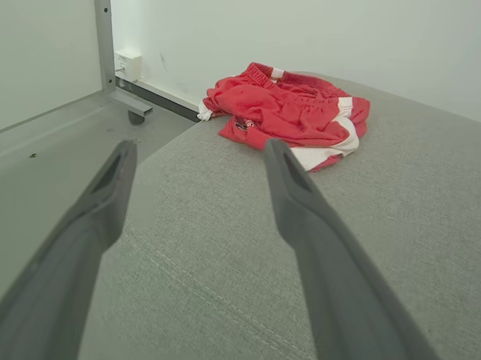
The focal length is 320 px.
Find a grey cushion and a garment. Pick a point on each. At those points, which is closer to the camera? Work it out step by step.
Grey cushion: at (478, 211), depth ~ 28.9 cm
Garment: at (288, 106), depth ~ 40.6 cm
Comparison: 28.9 < 40.6
Closer to the camera: grey cushion
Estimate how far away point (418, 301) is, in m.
0.230
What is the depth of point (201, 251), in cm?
27.2
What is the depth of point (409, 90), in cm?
65.4
